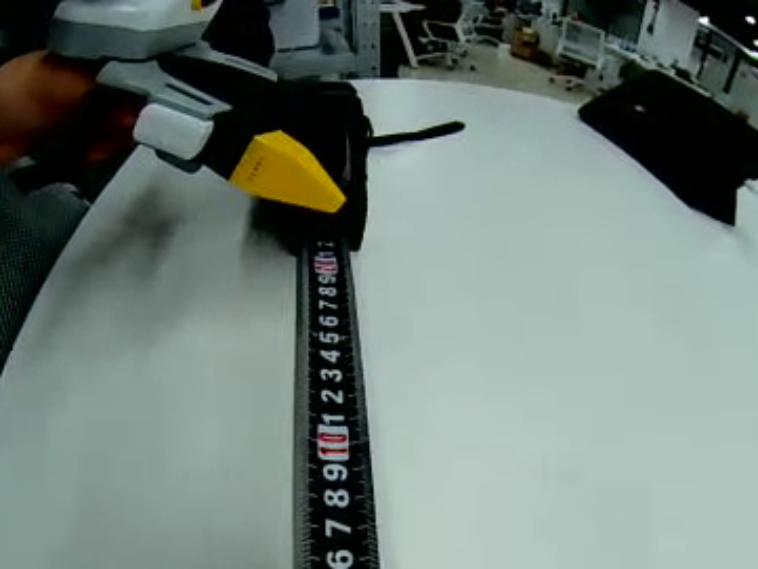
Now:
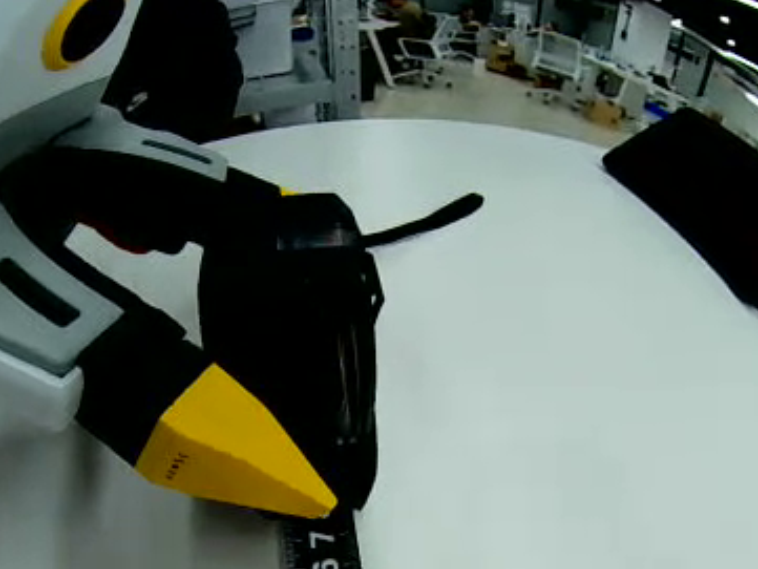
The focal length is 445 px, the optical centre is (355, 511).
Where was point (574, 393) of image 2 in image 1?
[512, 216]
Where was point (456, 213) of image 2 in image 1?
[442, 131]
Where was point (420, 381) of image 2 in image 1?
[401, 206]
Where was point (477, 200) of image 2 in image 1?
[460, 125]
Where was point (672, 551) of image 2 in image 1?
[591, 299]
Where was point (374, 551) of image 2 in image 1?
[361, 275]
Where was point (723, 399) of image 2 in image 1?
[645, 240]
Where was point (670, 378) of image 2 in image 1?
[596, 221]
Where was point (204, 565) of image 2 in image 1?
[241, 285]
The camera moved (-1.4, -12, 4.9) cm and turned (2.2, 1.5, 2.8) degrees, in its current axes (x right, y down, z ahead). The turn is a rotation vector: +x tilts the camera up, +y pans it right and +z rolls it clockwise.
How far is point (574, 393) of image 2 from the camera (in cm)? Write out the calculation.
In image 1: (512, 216)
Lens distortion: too large to triangulate
Depth by eye ≈ 16.8 cm
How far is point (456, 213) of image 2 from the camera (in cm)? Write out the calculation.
In image 1: (442, 131)
Lens distortion: too large to triangulate
Depth by eye ≈ 23.6 cm
